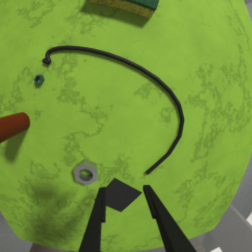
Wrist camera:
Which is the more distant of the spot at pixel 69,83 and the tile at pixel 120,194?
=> In this photo, of the spot at pixel 69,83 and the tile at pixel 120,194, the more distant one is the tile at pixel 120,194.
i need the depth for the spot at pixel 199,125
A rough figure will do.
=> From where the picture was taken, the spot at pixel 199,125 is about 202 mm away.
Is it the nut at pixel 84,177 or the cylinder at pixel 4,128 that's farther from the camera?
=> Measured from the camera, the farther of the nut at pixel 84,177 and the cylinder at pixel 4,128 is the nut.
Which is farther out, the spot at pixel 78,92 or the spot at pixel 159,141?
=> Of the spot at pixel 78,92 and the spot at pixel 159,141, the more remote from the camera is the spot at pixel 159,141.
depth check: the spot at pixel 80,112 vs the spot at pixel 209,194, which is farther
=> From the camera's viewpoint, the farther of the spot at pixel 80,112 and the spot at pixel 209,194 is the spot at pixel 209,194.
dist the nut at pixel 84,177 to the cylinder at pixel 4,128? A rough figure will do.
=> The Euclidean distance from the nut at pixel 84,177 to the cylinder at pixel 4,128 measures 129 mm.
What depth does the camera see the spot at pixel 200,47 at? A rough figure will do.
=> From the viewpoint of this photo, the spot at pixel 200,47 is 174 mm away.
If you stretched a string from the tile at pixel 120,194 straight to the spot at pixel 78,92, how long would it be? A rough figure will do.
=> The distance separating the tile at pixel 120,194 and the spot at pixel 78,92 is roughly 173 mm.
